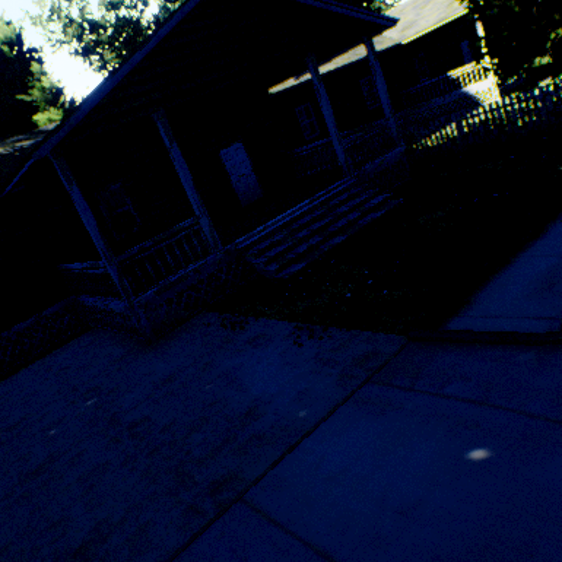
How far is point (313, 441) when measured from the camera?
513 cm

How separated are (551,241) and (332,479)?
5.17m

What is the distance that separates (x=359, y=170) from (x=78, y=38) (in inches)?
1902

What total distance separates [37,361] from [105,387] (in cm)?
501

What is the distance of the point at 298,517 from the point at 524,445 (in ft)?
6.56

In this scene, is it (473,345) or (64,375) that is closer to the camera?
(473,345)

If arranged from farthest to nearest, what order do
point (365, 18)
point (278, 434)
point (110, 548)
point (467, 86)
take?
point (467, 86), point (365, 18), point (278, 434), point (110, 548)

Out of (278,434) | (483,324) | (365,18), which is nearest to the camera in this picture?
(278,434)

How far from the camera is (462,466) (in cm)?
409

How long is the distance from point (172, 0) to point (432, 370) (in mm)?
47128

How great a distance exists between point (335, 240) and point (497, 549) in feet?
28.9

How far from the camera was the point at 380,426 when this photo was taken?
4953 millimetres

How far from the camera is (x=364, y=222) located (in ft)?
39.9

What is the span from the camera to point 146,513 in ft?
16.2

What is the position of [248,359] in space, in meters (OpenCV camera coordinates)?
(-0.57, 1.31, 7.61)

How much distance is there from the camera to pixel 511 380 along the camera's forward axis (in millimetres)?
4910

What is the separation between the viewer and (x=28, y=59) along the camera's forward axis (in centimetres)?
5026

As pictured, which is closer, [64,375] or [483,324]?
[483,324]

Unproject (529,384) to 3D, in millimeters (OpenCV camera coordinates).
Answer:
(2338, 1007, 4772)

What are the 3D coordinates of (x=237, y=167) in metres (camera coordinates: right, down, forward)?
(-1.73, -4.19, 17.37)

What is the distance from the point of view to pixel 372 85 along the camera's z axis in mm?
26462

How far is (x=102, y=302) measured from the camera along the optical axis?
35.6 ft

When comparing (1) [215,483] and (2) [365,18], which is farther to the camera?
(2) [365,18]
